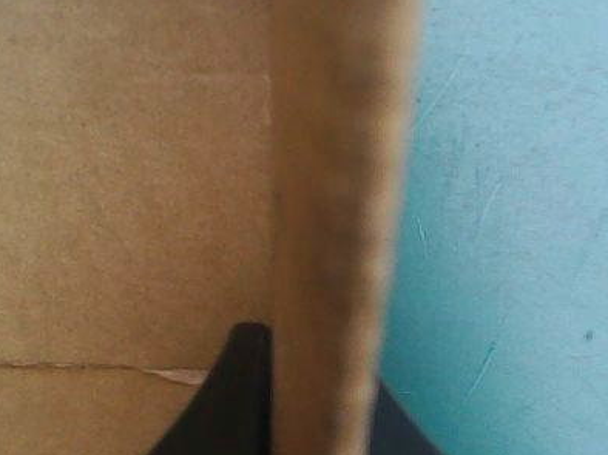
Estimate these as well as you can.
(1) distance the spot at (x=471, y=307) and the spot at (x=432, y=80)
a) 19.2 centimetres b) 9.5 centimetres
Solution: b
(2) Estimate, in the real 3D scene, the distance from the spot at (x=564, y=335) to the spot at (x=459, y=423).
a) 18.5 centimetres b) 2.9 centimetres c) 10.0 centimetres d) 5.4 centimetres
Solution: d
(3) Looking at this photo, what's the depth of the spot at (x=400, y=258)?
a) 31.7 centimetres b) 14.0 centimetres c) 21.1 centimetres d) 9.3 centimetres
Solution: a
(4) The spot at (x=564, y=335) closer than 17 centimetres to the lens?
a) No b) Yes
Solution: a
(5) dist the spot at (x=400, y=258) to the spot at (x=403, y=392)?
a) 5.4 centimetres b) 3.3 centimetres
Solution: a
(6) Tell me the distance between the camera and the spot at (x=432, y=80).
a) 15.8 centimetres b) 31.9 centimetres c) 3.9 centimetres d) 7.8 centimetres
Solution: b
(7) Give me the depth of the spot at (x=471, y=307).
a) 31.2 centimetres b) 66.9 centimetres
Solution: a
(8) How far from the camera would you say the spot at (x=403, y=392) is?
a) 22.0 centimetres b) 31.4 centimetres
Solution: b
